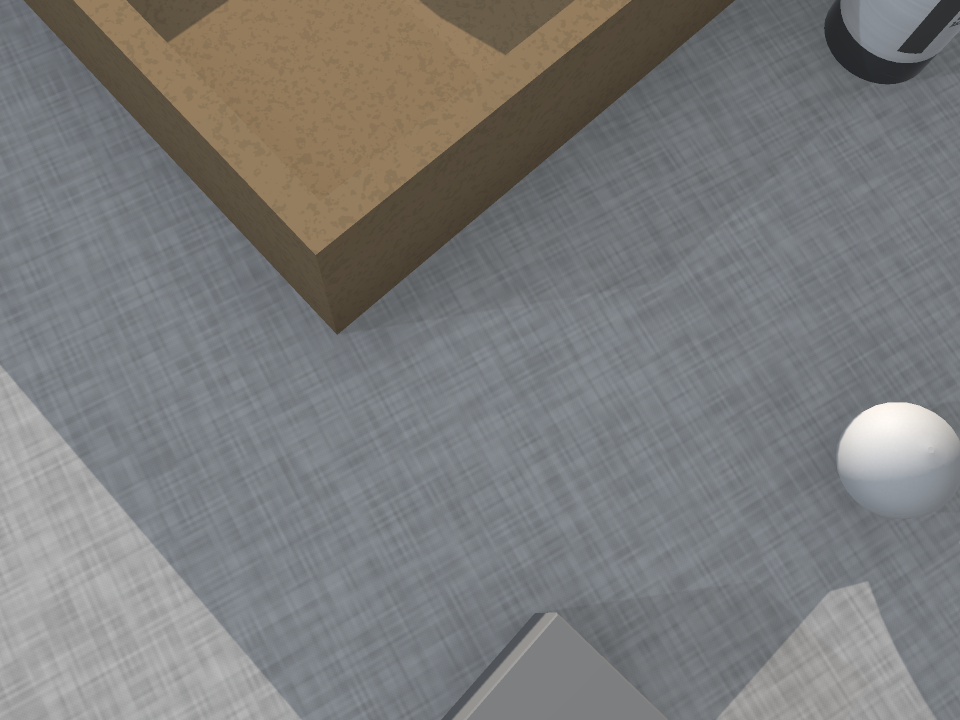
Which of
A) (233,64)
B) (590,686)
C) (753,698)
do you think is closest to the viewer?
(590,686)

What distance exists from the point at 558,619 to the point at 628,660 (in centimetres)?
5.9

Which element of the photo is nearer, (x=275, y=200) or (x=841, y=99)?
(x=275, y=200)

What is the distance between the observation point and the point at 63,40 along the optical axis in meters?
0.342

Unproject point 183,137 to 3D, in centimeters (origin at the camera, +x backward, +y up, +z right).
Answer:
(-28.5, 7.1, -9.5)

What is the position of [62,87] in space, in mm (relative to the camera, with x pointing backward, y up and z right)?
(-342, 105, -161)

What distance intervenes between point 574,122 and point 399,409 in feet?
0.421

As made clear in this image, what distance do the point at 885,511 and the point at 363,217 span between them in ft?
0.645

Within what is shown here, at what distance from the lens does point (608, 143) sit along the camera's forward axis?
35.2 centimetres

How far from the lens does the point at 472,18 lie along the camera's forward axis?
36.0cm

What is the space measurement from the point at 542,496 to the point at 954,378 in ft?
0.540

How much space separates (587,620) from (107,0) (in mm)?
250

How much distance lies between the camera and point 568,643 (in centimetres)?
25.2

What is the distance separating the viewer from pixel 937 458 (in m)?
0.285

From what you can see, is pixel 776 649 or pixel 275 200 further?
pixel 776 649

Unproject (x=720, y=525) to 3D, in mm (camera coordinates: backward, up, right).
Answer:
(-314, -59, 85)

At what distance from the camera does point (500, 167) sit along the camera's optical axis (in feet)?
1.030

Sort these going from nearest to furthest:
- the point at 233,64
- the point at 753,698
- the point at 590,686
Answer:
the point at 590,686 < the point at 753,698 < the point at 233,64

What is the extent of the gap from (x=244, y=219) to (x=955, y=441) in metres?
0.248

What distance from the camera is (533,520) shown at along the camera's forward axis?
1.015ft

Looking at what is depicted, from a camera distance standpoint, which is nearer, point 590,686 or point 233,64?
point 590,686

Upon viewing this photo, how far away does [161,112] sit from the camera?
0.933 feet

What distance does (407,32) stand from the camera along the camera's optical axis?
0.356m
